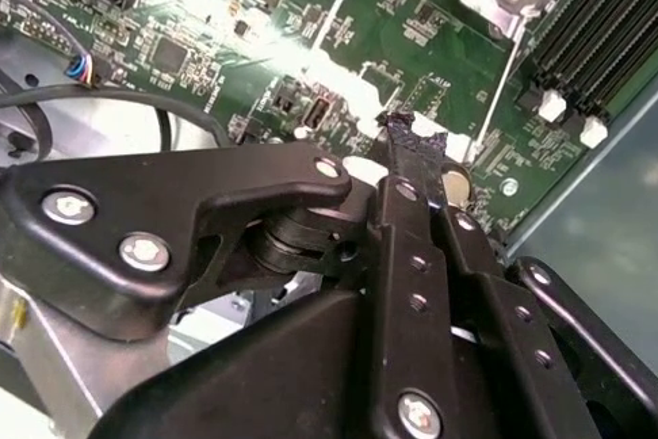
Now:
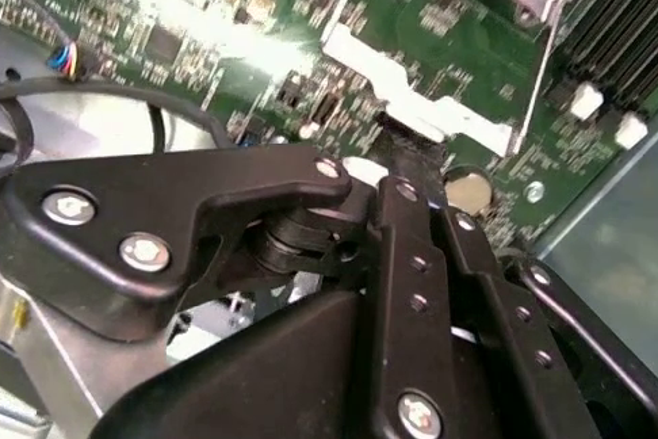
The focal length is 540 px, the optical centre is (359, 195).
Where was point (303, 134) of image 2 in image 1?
[298, 135]
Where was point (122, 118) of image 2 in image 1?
[131, 120]
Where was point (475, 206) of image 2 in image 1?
[457, 200]
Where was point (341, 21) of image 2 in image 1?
[331, 33]
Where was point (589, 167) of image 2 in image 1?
[559, 164]
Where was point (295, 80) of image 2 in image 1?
[290, 86]
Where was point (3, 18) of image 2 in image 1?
[24, 30]
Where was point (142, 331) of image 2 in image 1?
on the gripper
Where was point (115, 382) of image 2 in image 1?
on the gripper
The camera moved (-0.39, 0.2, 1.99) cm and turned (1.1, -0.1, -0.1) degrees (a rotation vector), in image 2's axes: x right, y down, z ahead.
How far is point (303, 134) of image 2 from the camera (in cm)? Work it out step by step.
In image 1: (298, 135)
Lens distortion: small
With the camera's turn undone = (298, 135) rotated by (-1.1, 0.1, 0.1) degrees = (299, 145)
Shift in y = 145 - 134 = 11 px
Pixels from centre = 145 - 195 = -50 px
Depth = (focal length * move down - pixels from centre * move ahead) / shift = (540 * 0.2 - (-50) * 1.99) / 11 = (108 - (-99.5)) / 11 = 207.5 / 11 = 18.9 cm
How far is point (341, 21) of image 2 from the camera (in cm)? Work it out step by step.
In image 1: (331, 33)
Lens distortion: small
With the camera's turn undone = (331, 33) rotated by (-1.1, 0.1, 0.1) degrees = (332, 44)
Shift in y = 44 - 21 = 23 px
Pixels from centre = 44 - 195 = -151 px
Depth = (focal length * move down - pixels from centre * move ahead) / shift = (540 * 0.2 - (-151) * 1.99) / 23 = (108 - (-300.49)) / 23 = 408.49 / 23 = 17.8 cm
